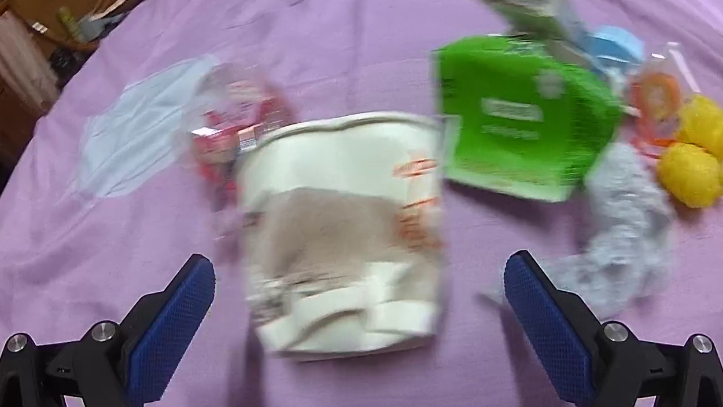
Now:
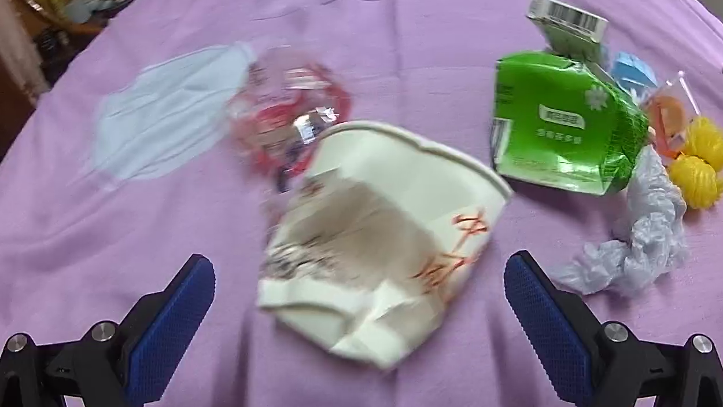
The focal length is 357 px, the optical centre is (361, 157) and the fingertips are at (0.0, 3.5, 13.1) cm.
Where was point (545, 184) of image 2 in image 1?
[494, 190]
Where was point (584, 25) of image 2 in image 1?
out of view
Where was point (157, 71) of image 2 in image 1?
[136, 89]
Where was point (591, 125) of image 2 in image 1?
[549, 116]
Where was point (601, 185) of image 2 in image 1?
[558, 190]
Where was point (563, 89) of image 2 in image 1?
[509, 76]
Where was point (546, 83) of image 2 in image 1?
[489, 71]
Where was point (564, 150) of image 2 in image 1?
[519, 148]
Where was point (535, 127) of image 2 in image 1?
[480, 123]
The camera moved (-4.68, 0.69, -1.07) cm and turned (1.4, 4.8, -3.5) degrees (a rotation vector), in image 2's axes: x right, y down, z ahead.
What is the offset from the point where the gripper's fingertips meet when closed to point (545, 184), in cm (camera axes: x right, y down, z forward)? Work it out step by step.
Same point in image 1: (494, 190)
Lens distortion: too large to triangulate
Estimated depth ≈ 15.5 cm
Right of the camera ≈ 8.8 cm
Down from the camera ≈ 1.3 cm
From the fingertips = (right, down, depth) - fingertips = (8.8, 1.3, 15.5) - (0.0, 3.5, 13.1) = (8.8, -2.2, 2.4) cm
Is that point where the fingertips would close? no
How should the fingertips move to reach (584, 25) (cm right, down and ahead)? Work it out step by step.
Same point in image 1: out of view, so can't triangulate
Estimated depth ≈ 14.5 cm
Right of the camera ≈ 11.2 cm
Down from the camera ≈ -6.6 cm
From the fingertips = (right, down, depth) - fingertips = (11.2, -6.6, 14.5) - (0.0, 3.5, 13.1) = (11.2, -10.1, 1.4) cm
Is that point where the fingertips would close? no
